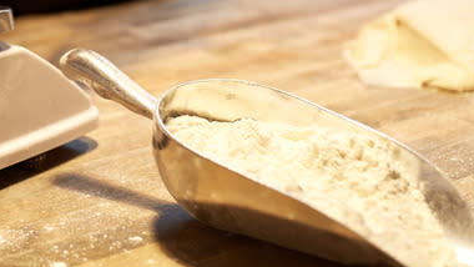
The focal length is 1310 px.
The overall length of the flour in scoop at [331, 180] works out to 21.4 cm.
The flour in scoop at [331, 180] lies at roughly 90.3 cm from the camera.
